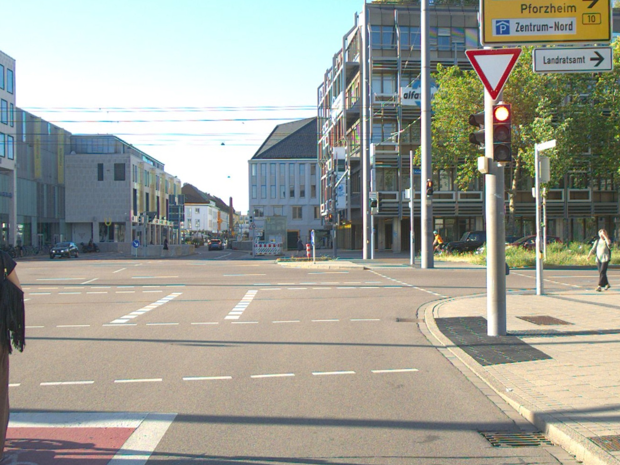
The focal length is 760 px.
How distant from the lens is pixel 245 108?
3411 cm

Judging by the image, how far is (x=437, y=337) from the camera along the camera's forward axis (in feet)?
36.9

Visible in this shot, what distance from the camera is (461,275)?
25.4m

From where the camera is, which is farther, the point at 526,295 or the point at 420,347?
the point at 526,295

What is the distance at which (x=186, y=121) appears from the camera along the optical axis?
121 ft

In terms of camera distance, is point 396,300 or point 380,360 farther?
point 396,300

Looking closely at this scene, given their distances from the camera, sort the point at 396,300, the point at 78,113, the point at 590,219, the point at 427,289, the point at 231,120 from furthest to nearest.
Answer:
the point at 590,219 > the point at 231,120 > the point at 78,113 > the point at 427,289 > the point at 396,300

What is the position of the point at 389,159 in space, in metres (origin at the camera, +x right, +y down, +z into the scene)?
(7.03, -6.16, 66.69)

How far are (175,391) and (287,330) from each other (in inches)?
185

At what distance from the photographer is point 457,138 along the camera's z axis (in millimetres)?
61878

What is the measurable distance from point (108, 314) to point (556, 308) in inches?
336

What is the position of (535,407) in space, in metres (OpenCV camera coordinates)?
(1.97, 1.45, 6.57)

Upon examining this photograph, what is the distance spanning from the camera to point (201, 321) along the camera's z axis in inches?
514

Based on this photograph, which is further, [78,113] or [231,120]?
[231,120]

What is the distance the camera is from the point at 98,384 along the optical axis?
7686mm

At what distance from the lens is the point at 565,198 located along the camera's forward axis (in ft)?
220

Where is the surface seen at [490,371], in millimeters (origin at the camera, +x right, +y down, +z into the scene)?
(1997, 1469, 8342)

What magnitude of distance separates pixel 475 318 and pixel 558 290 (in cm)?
677

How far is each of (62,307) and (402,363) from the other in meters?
9.28

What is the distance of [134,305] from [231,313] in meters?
2.86

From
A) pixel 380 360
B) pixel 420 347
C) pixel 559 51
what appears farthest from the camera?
pixel 559 51

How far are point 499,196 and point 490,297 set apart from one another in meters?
51.9

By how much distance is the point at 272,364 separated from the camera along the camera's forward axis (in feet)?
29.2
